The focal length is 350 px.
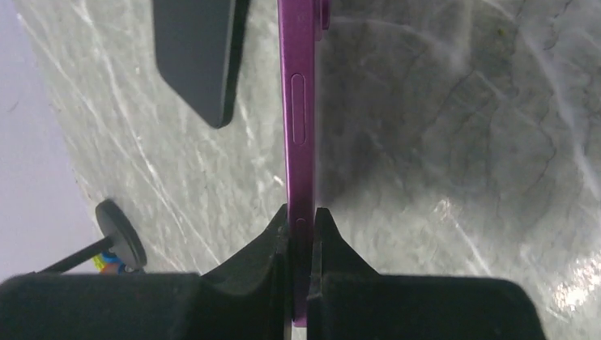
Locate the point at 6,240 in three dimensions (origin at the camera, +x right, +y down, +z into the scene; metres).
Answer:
(-0.463, 0.111, 0.579)

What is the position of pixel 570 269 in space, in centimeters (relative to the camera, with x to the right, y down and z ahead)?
(9.0, 3.3, 11.1)

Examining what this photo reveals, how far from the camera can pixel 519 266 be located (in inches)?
4.86

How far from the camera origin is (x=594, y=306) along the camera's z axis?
0.110m

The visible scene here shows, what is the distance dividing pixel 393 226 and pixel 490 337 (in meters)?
0.131

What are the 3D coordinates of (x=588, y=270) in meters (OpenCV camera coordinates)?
(0.093, 0.033, 0.108)

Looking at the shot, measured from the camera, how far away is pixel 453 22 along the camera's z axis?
106mm

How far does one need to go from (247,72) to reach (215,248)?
183 mm

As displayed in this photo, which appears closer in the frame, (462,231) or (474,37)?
(474,37)

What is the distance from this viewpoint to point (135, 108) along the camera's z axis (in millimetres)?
306

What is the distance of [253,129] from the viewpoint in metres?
0.202

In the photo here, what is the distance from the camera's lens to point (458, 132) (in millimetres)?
119

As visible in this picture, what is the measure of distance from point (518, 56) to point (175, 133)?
0.778ft

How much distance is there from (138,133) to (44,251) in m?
0.475

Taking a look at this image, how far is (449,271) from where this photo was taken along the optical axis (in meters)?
0.146

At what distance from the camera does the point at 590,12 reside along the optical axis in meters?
0.083

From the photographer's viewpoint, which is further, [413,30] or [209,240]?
[209,240]

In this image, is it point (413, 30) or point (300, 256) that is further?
point (413, 30)

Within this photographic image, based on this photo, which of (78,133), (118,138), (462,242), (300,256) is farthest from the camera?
(78,133)

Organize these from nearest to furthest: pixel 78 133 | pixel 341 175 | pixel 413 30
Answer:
1. pixel 413 30
2. pixel 341 175
3. pixel 78 133

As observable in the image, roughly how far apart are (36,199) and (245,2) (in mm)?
585

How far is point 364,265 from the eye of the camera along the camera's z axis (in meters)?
0.082

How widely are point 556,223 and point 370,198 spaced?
73 millimetres
